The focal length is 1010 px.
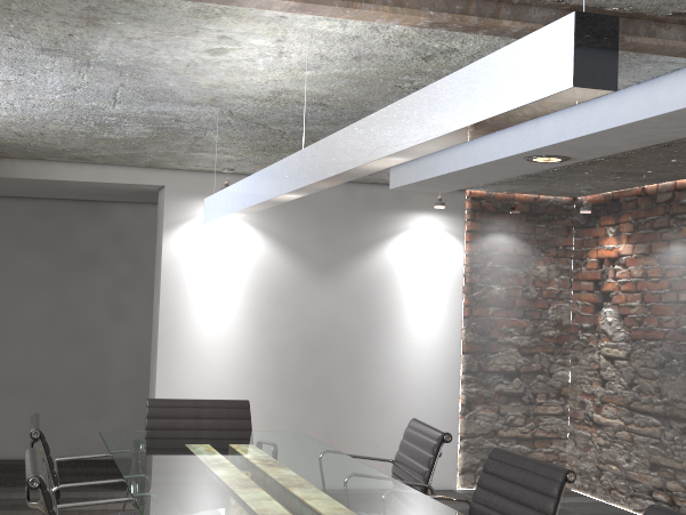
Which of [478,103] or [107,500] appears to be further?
[107,500]

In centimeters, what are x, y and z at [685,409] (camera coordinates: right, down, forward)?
(162, 72, 488)

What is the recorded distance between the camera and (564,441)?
19.4ft

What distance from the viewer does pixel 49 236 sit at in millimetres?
7787

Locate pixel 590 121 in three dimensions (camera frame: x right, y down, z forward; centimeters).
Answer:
(99, -54, 409)

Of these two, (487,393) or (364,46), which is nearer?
(364,46)

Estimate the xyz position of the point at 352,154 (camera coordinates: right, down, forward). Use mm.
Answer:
(22, -251, 2473)

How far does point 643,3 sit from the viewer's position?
281cm

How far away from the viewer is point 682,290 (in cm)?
494

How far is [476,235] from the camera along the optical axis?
23.5ft

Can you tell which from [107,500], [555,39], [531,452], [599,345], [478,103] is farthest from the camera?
[531,452]

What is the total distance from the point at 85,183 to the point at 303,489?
4011mm

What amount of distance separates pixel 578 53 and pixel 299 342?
18.3ft

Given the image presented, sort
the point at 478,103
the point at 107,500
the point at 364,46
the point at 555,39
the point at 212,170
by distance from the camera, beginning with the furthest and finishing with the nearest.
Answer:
the point at 212,170 > the point at 364,46 > the point at 107,500 > the point at 478,103 > the point at 555,39

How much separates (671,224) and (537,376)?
5.11 feet

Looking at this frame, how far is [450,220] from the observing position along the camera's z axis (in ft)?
24.1

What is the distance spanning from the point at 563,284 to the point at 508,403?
3.28 ft

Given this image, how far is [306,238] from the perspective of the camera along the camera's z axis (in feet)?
23.0

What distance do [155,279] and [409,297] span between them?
1788 mm

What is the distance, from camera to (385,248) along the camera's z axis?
23.5ft

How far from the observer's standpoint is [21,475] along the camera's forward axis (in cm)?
702

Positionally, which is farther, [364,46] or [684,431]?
[684,431]

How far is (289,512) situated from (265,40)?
1.50 meters
